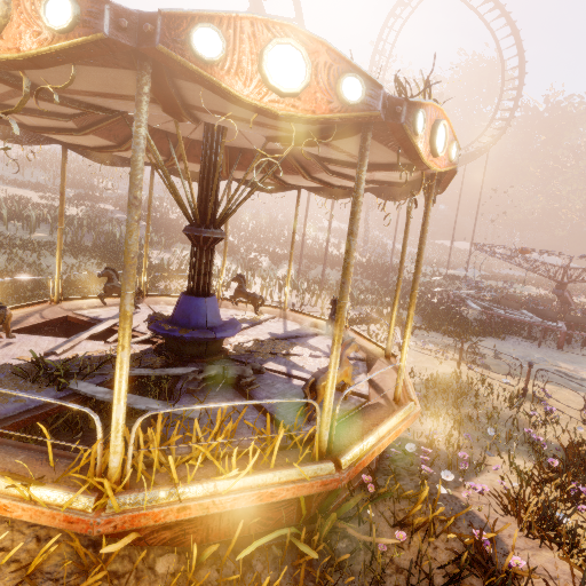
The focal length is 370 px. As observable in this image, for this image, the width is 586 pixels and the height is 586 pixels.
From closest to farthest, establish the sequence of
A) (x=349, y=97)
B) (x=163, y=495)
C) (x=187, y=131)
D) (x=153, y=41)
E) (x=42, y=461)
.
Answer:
(x=153, y=41) < (x=349, y=97) < (x=163, y=495) < (x=42, y=461) < (x=187, y=131)

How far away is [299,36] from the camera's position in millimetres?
2673

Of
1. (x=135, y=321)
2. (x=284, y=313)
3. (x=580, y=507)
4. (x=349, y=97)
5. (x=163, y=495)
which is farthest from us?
(x=284, y=313)

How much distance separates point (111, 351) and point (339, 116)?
17.5 feet

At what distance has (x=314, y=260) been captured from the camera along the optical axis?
28843 millimetres

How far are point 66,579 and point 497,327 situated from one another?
17.5m

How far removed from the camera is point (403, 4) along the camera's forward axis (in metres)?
24.8

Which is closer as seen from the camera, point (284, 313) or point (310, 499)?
point (310, 499)

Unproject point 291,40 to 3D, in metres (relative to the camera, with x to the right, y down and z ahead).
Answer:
(-0.01, -1.86, 2.60)

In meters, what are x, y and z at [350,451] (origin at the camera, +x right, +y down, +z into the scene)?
(0.62, 1.66, 3.93)

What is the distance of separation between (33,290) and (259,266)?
50.3ft

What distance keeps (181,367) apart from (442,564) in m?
4.23

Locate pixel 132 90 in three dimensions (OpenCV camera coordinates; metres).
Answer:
(-1.48, -1.88, 3.40)

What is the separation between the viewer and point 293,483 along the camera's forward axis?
3498mm

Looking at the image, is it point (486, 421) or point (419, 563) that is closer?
point (419, 563)

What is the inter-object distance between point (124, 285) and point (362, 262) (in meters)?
28.2

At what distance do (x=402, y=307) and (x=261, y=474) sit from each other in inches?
700

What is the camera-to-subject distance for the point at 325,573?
12.1ft

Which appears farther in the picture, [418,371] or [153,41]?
[418,371]

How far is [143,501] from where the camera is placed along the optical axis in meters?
3.10

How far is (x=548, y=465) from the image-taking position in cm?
639

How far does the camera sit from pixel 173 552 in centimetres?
365

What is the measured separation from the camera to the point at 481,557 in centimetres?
376
